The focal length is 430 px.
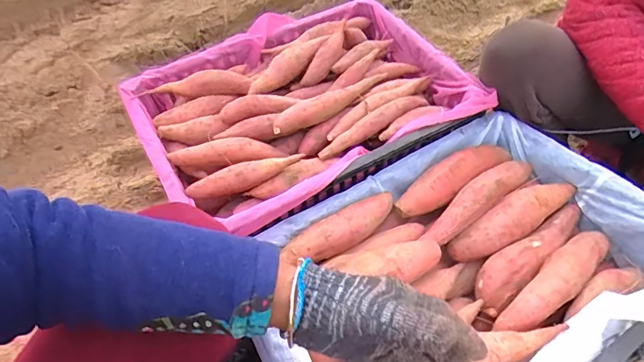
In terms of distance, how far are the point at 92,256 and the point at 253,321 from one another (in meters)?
0.12

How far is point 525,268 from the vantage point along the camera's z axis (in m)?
0.56

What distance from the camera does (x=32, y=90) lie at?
44.31 inches

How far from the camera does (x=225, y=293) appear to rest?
0.993 feet

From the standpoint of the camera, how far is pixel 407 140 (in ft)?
2.09

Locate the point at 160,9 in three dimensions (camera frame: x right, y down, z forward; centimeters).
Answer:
(-61.8, -65.4, 162.9)

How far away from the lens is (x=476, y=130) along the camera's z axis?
2.270ft

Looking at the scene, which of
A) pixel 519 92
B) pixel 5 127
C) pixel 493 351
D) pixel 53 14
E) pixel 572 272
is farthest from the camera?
pixel 53 14

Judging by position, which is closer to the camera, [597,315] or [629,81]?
[597,315]

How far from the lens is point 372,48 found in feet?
2.44

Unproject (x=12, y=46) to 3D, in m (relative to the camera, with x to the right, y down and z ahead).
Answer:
(-0.869, -0.379, 1.201)

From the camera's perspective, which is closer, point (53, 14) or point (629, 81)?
point (629, 81)

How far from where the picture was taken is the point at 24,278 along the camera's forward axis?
0.27m

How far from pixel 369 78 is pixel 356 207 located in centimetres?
25.9

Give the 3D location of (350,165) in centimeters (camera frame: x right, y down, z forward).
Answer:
(4.0, -2.2, 59.7)

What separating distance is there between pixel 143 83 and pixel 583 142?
1.03 meters

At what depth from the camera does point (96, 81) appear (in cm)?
117.1

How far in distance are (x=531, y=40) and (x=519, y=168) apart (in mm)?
181

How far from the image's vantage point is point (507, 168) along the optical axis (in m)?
0.63

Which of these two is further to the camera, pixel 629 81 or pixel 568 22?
pixel 568 22

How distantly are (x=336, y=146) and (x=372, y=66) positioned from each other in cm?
20.1

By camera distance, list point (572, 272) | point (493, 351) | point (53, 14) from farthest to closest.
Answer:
point (53, 14) → point (572, 272) → point (493, 351)

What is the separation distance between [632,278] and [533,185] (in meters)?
0.17
